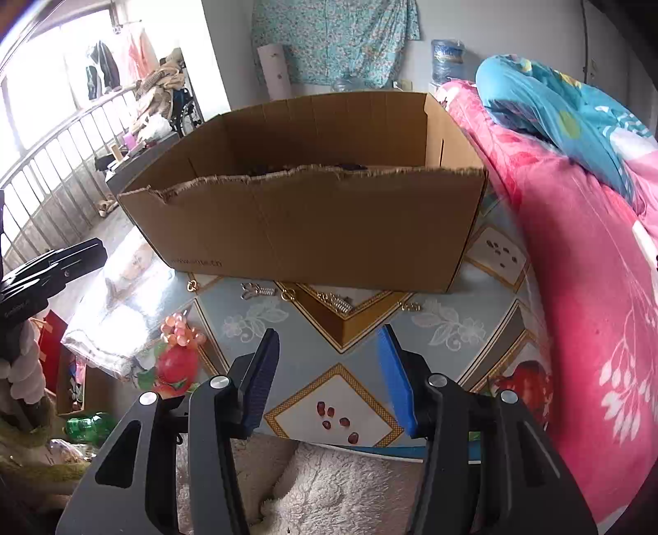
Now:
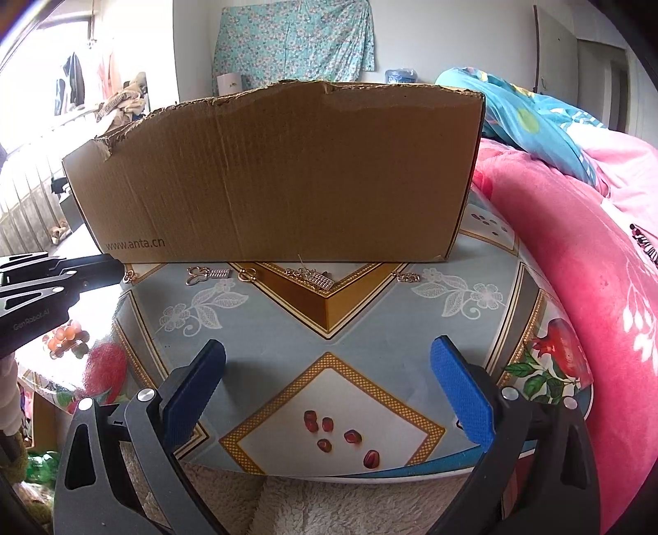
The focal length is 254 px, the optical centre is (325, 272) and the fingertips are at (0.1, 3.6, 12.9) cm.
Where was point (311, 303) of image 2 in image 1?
[333, 323]
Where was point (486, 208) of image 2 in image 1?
[505, 232]
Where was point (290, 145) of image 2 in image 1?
[315, 212]
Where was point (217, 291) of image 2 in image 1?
[265, 307]
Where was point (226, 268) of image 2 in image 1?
[272, 286]
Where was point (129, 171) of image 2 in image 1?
[184, 217]
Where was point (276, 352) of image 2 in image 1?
[304, 359]
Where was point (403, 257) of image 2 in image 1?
[411, 288]
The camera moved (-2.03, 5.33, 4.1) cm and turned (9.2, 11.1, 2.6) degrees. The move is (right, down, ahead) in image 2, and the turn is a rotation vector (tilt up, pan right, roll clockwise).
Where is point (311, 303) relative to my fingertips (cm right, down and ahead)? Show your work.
In image 1: (333, 323)
Lens distortion: small
With the camera's turn undone = (333, 323) rotated by (-9.2, -11.1, -2.6) degrees = (286, 369)
Disparity in y = 369 - 303 = 66 px
Pixels from centre = 369 - 272 = 97 px
Depth = (focal length × move down - pixels from centre × move ahead) / disparity = (254 × 5.33 - 97 × 4.1) / 66 = (1353.82 - 397.7) / 66 = 956.12 / 66 = 14.5 cm
Right of the camera = (x - centre x) × depth / focal length = (311 - 325) × 14.5 / 254 = -0.8 cm
Down from the camera = (y - centre y) × depth / focal length = (303 - 272) × 14.5 / 254 = 1.8 cm
Offset = (right, down, depth) - fingertips = (-0.8, 1.8, 14.5) - (0.1, 3.6, 12.9) = (-0.9, -1.8, 1.6) cm
Is that point where the fingertips would close? no
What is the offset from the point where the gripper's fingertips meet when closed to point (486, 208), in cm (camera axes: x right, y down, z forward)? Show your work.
In image 1: (505, 232)
Lens distortion: significant, but it mostly cancels in the depth
With the camera's turn undone = (505, 232) rotated by (-9.2, -11.1, -2.6) degrees = (437, 269)
Disparity in y = 269 - 208 = 61 px
Pixels from centre = 269 - 272 = -3 px
Depth = (focal length × move down - pixels from centre × move ahead) / disparity = (254 × 5.33 - (-3) × 4.1) / 61 = (1353.82 - (-12.3)) / 61 = 1366.12 / 61 = 22.4 cm
Right of the camera ≈ 17.1 cm
Down from the camera ≈ -6.7 cm
Offset = (right, down, depth) - fingertips = (17.1, -6.7, 22.4) - (0.1, 3.6, 12.9) = (17.0, -10.3, 9.5) cm
Is that point where the fingertips would close? no
